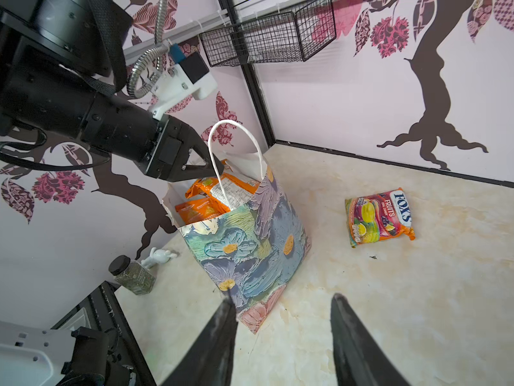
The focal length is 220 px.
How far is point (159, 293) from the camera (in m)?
0.54
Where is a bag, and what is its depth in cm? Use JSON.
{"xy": [251, 245], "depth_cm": 31.0}
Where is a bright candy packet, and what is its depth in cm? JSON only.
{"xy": [377, 213], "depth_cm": 48.2}
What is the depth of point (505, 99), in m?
0.45
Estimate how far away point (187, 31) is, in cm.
61.4
